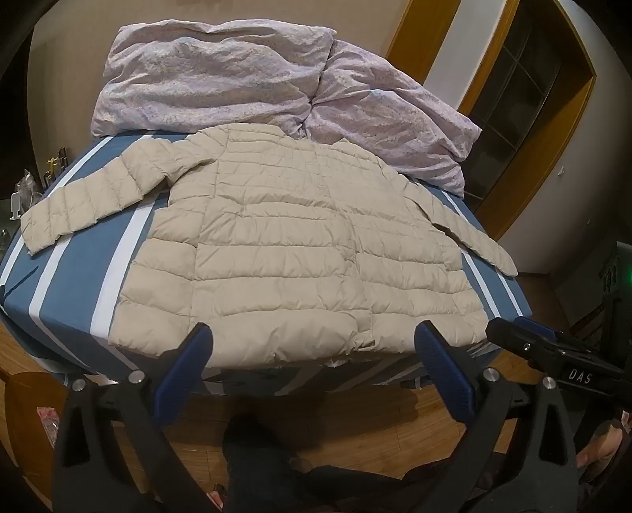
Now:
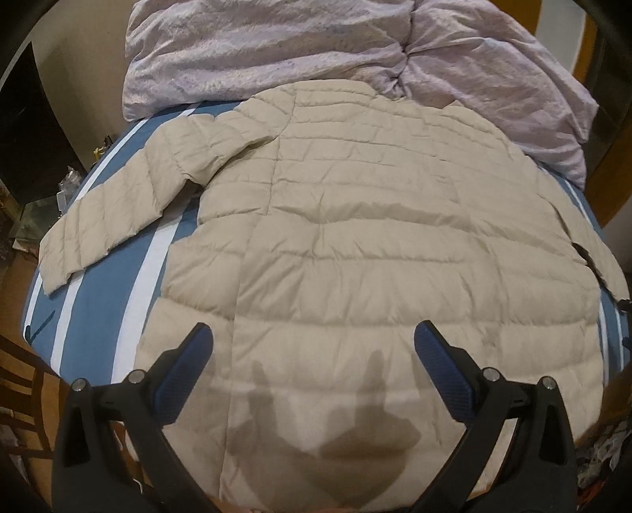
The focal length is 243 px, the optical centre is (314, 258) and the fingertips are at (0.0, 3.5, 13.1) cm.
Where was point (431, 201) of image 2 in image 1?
[310, 195]
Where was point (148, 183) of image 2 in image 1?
[130, 179]
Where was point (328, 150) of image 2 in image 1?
[249, 169]
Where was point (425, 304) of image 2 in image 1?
[302, 236]
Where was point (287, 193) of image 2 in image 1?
[225, 189]
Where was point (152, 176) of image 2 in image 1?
[134, 174]
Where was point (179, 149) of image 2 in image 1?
[156, 158]
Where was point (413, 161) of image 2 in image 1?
[302, 176]
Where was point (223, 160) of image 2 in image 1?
[186, 169]
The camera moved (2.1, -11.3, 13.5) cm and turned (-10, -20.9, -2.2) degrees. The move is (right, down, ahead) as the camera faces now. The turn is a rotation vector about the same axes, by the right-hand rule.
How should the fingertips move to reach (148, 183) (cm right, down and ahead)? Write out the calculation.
Match in image 1: (130, 179)
Lens distortion: too large to triangulate
Estimated depth ≈ 23.5 cm
Right of the camera ≈ -20.3 cm
Down from the camera ≈ -9.1 cm
From the fingertips = (right, down, depth) - fingertips = (-20.3, -9.1, 23.5) - (0.0, 3.5, 13.1) = (-20.3, -12.6, 10.4) cm
Between the fingers? no
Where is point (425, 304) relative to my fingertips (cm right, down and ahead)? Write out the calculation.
Match in image 1: (302, 236)
Lens distortion: small
With the camera's turn undone = (302, 236) rotated by (10, 20.9, 2.2) degrees = (396, 191)
Disparity in y = 191 - 304 = -113 px
Pixels from centre = 191 - 258 = -67 px
Depth = (focal length · move down - pixels from centre · move ahead) / disparity = (243 · (-11.3) - (-67) · 13.5) / (-113) = (-2745.9 - (-904.5)) / (-113) = -1841.4 / (-113) = 16.3 cm
Right of the camera ≈ 8.2 cm
Down from the camera ≈ 3.4 cm
From the fingertips = (right, down, depth) - fingertips = (8.2, 3.4, 16.3) - (0.0, 3.5, 13.1) = (8.2, -0.1, 3.2) cm
Between the fingers? no
